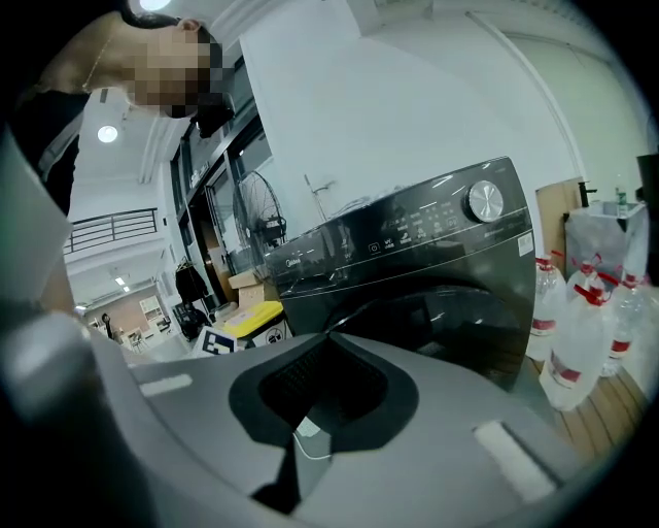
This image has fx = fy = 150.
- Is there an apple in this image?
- no
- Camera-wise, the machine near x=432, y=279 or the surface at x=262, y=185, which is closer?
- The machine near x=432, y=279, by the look of it.
